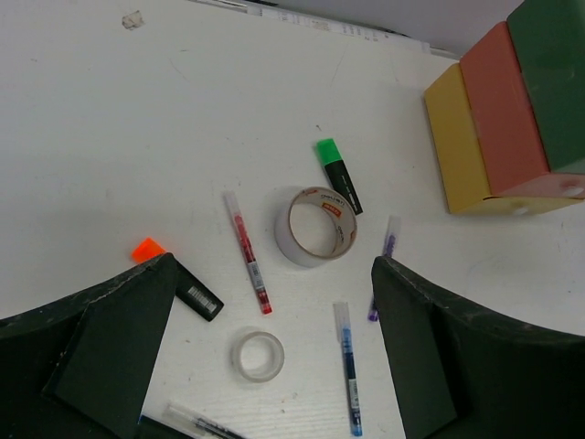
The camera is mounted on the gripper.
d_depth(point (52, 234), point (107, 408)): 25 centimeters
depth at point (288, 241): 39 centimeters
lens-to-point (279, 81) distance: 48 centimeters
estimated depth of point (17, 310): 32 centimeters
point (77, 239) depth: 35 centimeters
